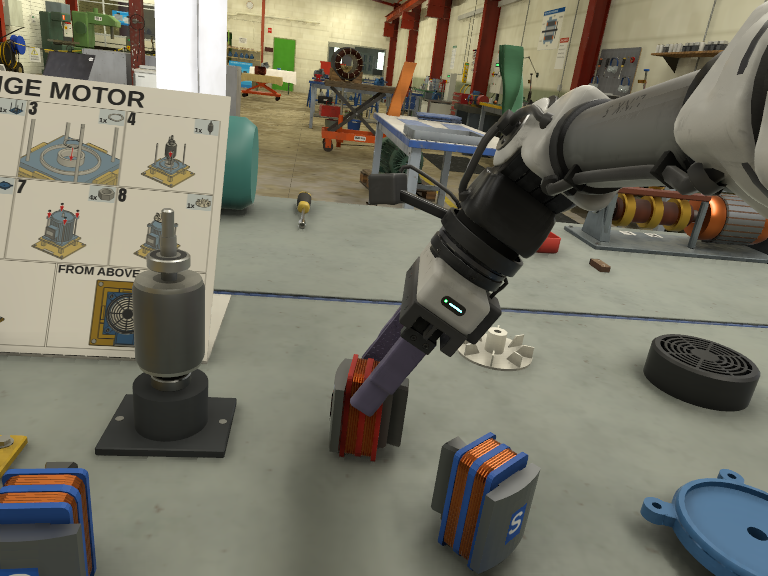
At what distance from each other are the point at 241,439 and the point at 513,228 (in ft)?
0.956

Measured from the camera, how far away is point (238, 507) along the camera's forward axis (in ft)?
1.356

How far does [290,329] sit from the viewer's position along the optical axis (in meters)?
0.701

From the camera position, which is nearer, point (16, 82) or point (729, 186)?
point (729, 186)

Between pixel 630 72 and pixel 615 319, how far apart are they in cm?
636.3

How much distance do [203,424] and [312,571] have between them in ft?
0.561

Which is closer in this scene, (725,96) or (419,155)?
(725,96)

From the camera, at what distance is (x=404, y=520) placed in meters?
0.420

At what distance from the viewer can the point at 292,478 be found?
0.449m

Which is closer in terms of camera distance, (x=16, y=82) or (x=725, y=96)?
(x=725, y=96)

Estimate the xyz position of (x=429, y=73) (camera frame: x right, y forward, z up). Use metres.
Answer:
(1.389, 17.127, 6.546)

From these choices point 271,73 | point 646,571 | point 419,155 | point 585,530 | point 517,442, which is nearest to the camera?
point 646,571

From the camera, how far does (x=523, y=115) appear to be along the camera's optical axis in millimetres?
366

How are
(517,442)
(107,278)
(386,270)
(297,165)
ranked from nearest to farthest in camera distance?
(517,442) < (107,278) < (386,270) < (297,165)

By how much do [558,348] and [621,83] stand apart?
21.528 feet

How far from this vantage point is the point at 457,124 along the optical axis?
4.721 meters

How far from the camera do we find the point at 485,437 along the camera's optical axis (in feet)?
1.292

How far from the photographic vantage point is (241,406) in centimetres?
53.3

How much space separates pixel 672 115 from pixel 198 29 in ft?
15.444

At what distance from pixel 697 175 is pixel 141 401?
41.8 centimetres

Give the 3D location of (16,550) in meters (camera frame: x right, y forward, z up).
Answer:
(-0.185, 0.282, -0.132)

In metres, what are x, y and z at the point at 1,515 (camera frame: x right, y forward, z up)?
(-0.196, 0.287, -0.116)

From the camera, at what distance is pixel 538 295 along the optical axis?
927 mm
